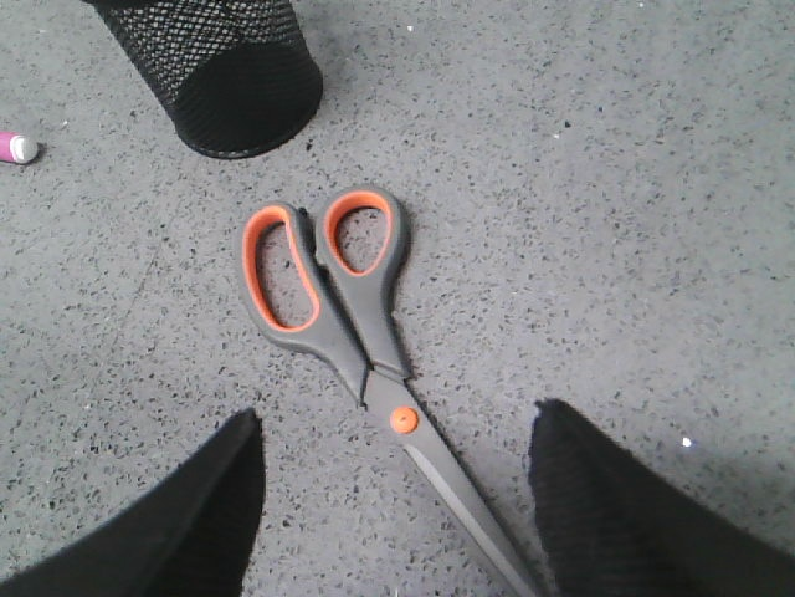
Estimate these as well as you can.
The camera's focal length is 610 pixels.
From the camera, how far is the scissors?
0.24 meters

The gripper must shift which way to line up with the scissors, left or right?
left

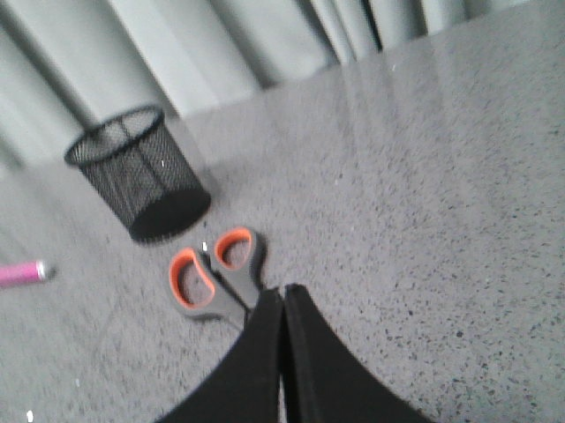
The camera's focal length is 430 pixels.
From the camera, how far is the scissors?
0.29 meters

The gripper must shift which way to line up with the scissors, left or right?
left

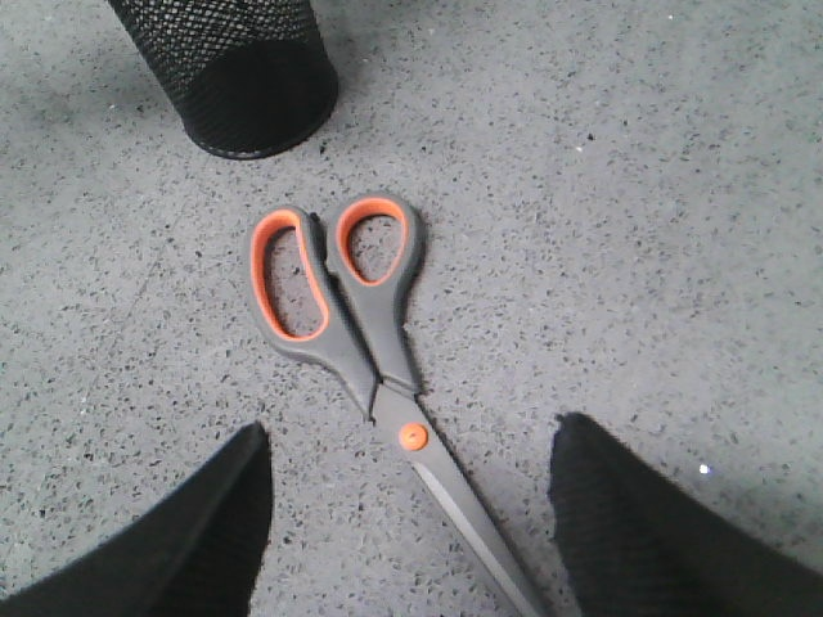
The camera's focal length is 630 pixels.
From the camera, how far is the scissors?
0.24 meters

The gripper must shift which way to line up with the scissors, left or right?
left

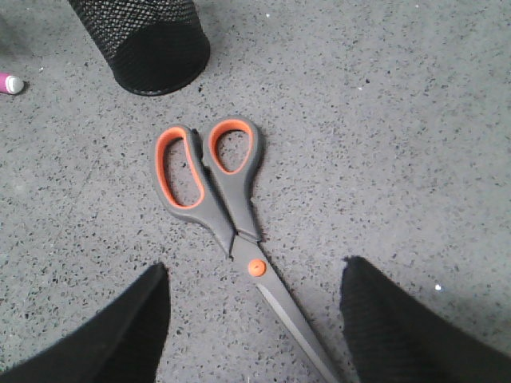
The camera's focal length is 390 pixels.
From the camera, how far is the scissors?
0.24 meters

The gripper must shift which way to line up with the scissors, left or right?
left

